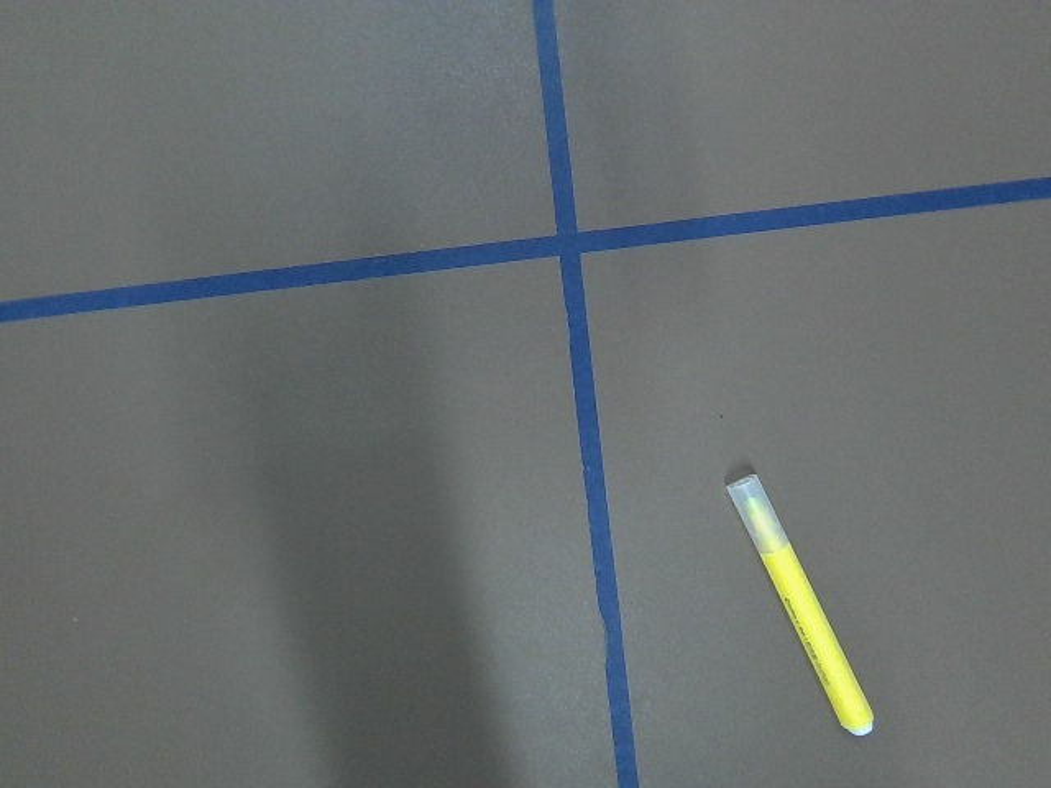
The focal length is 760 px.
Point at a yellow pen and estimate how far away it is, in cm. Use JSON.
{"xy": [826, 655], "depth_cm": 36.2}
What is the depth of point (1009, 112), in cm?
36.2
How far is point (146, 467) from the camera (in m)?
0.376
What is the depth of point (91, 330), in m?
0.375
